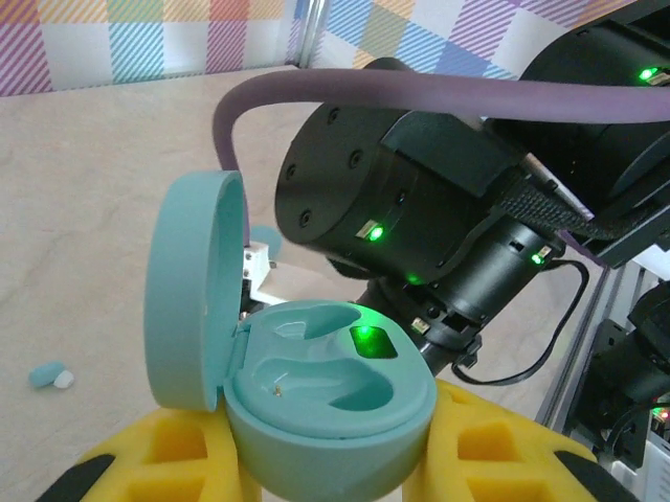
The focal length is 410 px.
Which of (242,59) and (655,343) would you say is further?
(242,59)

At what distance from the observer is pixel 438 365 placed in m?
0.196

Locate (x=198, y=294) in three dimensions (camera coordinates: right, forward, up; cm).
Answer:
(-1.7, 5.3, -0.5)

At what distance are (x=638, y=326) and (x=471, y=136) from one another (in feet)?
1.295

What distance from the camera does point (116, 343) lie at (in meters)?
0.332

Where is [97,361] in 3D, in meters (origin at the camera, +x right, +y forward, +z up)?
(-0.180, 0.317, -0.085)

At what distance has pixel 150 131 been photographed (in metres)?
0.556

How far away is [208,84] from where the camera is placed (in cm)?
70.2

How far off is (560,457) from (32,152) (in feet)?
1.855

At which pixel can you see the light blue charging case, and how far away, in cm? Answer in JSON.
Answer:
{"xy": [330, 392], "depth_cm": 7.5}

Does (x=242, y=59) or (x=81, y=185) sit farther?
(x=242, y=59)

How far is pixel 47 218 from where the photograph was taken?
1.318 ft

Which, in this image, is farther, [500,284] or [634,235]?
[500,284]

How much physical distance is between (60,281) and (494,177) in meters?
0.367

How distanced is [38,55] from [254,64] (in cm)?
40.1

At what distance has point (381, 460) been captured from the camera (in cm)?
6.1

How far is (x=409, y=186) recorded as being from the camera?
0.427ft

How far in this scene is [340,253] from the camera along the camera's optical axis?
138 mm
